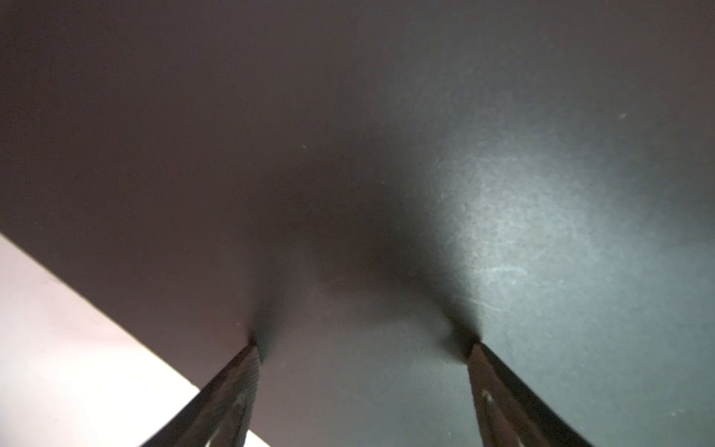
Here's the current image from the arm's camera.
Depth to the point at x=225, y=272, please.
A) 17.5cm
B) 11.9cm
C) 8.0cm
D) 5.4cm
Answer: C
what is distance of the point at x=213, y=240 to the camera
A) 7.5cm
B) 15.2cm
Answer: A
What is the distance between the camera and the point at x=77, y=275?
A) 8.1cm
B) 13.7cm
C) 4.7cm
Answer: A
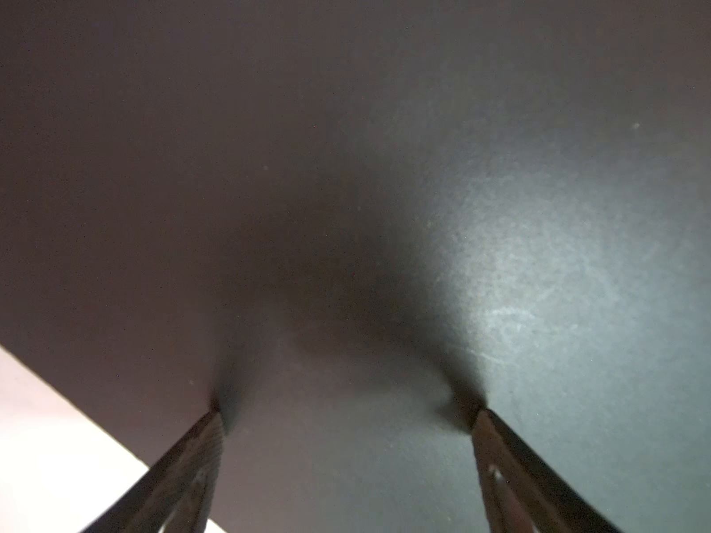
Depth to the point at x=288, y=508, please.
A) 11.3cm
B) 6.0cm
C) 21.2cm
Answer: A
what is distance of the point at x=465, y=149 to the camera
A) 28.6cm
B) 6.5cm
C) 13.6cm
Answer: B
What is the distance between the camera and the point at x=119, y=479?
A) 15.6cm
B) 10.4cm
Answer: B
